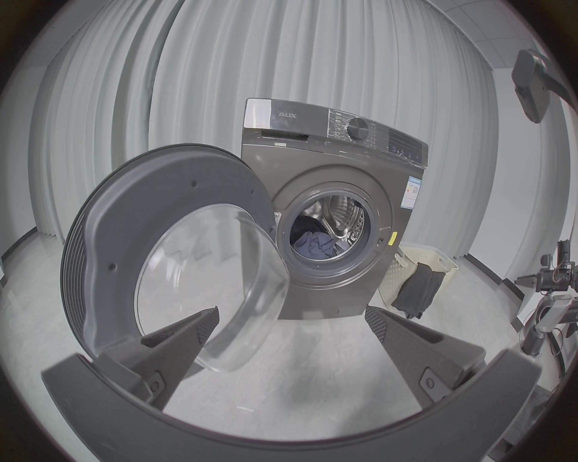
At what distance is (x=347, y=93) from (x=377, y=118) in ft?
0.81

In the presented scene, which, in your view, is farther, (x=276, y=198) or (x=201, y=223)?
(x=276, y=198)

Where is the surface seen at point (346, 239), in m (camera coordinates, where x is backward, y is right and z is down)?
(-0.837, 0.322, 0.051)

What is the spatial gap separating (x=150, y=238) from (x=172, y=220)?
33mm

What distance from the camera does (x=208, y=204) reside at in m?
0.20

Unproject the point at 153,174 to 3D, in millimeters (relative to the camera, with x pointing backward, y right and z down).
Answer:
(-120, -134, -55)

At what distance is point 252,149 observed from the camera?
366 millimetres

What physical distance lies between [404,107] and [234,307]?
4.472ft

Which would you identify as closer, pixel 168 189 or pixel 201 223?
pixel 168 189

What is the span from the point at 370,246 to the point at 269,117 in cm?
51.7

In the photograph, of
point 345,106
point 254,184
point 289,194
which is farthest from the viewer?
point 345,106

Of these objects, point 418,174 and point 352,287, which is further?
point 352,287

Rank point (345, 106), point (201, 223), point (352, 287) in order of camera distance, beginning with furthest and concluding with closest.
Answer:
point (345, 106), point (352, 287), point (201, 223)

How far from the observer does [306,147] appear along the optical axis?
0.37 meters

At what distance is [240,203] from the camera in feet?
0.87

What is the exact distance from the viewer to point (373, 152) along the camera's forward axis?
37.7 centimetres

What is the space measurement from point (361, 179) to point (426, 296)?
0.72 metres

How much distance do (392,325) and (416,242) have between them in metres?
1.58

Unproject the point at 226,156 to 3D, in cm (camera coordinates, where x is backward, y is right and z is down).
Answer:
(-20.6, -9.0, -10.9)

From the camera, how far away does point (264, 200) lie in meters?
0.34

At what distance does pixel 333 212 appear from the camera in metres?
0.79

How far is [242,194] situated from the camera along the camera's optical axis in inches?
10.25

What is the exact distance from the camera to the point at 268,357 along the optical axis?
510mm
